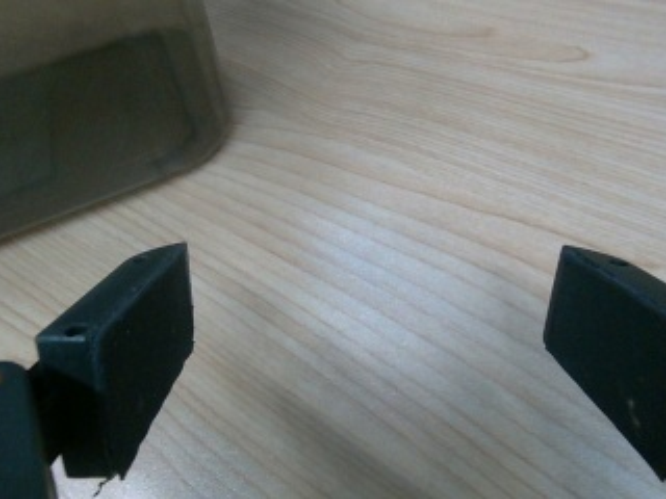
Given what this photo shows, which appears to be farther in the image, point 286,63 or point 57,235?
point 286,63

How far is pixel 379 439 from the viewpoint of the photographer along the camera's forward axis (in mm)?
113

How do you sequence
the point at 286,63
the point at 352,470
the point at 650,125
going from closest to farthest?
the point at 352,470
the point at 650,125
the point at 286,63

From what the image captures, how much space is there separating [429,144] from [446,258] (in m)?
0.05

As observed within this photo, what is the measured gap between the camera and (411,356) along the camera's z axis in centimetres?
12.4

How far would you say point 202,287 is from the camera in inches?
5.70

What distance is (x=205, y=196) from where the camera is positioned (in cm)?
16.7

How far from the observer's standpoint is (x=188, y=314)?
89mm

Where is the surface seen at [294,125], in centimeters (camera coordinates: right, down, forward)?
(-1.6, -5.0, 18.4)

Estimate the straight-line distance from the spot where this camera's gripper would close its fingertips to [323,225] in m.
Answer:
0.04

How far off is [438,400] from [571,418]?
3.2 centimetres

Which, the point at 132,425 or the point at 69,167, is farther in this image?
the point at 69,167

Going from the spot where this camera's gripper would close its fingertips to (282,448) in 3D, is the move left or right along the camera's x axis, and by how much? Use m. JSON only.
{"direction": "left", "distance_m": 0.020}

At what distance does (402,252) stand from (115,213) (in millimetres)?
107

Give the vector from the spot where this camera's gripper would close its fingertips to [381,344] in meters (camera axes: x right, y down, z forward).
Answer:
(0.007, 0.020, 0.015)

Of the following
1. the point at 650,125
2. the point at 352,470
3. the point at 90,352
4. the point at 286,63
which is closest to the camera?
the point at 90,352

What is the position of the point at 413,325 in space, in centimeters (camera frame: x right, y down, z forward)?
(2.3, 2.2, 13.0)

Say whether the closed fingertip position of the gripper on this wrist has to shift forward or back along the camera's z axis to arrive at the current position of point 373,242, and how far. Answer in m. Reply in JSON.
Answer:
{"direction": "forward", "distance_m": 0.035}

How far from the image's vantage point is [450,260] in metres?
0.14

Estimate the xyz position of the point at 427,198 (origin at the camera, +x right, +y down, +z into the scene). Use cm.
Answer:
(3.2, -1.7, 15.5)

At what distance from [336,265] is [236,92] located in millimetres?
105

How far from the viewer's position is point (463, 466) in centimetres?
10.8

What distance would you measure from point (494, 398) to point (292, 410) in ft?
0.17

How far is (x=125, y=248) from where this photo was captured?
0.516ft

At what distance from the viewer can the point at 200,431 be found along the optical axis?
11.9 centimetres

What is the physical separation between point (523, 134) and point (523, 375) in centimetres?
9.2
